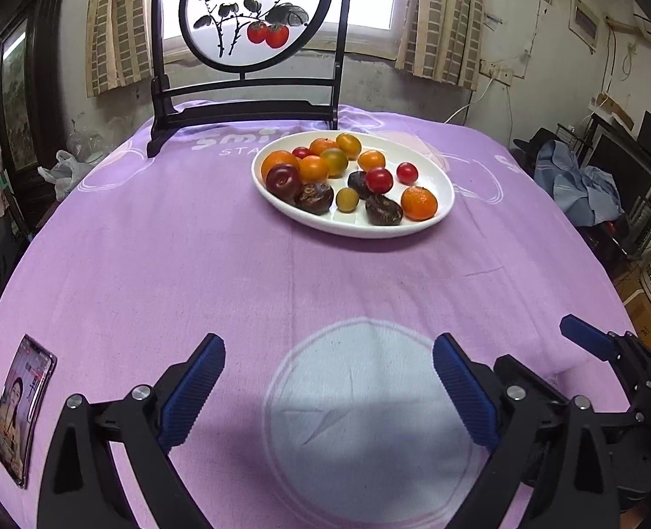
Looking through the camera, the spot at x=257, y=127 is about 461 millimeters away.
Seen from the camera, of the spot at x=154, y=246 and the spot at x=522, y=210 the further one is the spot at x=522, y=210.
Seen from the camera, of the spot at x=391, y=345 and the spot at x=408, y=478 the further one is the spot at x=391, y=345.
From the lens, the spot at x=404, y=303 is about 226 millimeters away.
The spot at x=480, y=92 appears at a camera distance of 878 millimeters.
